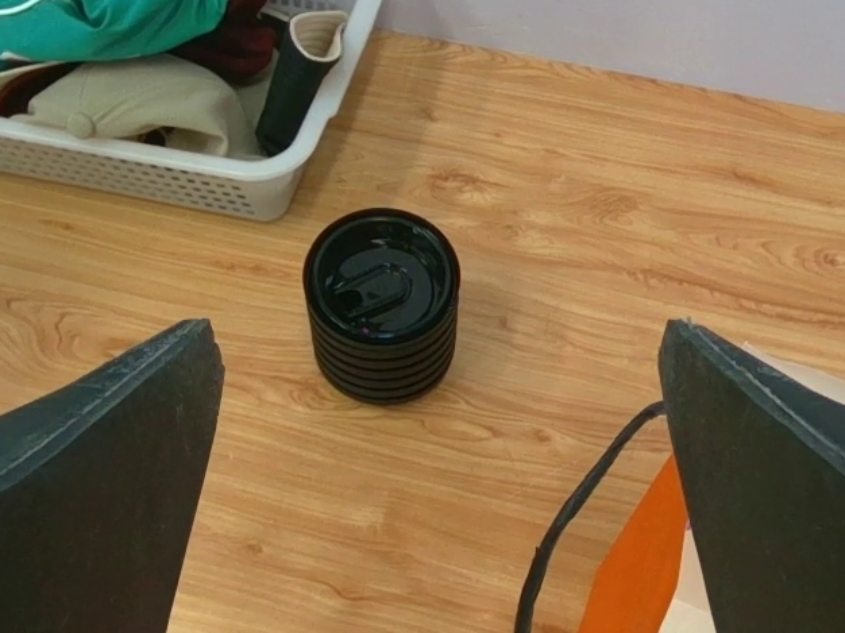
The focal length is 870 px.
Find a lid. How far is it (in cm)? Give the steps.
Position in the image: (381, 276)
Opposite edges: (304, 276), (459, 276)
Apparent size = 459 - 304 = 155 px
Physical size ~ 8.9 cm
Distance from the camera = focal length * physical size / apparent size = 870 * 8.9 / 155 = 50.0 cm
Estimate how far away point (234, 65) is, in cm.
62.1
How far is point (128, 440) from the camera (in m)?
0.108
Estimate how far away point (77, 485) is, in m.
0.093
